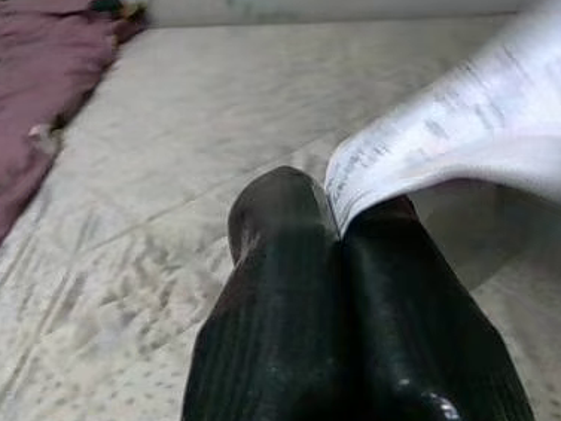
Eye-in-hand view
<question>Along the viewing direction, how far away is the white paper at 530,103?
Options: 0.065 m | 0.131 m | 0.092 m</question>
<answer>0.092 m</answer>
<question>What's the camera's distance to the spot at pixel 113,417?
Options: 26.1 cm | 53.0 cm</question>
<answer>53.0 cm</answer>
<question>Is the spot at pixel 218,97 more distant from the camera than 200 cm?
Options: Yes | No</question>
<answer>No</answer>
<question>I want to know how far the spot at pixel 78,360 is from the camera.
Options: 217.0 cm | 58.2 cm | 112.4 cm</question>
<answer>58.2 cm</answer>
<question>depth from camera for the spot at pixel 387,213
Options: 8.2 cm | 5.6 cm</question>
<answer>8.2 cm</answer>
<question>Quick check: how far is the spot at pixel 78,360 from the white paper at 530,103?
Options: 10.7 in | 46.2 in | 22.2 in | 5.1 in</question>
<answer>22.2 in</answer>
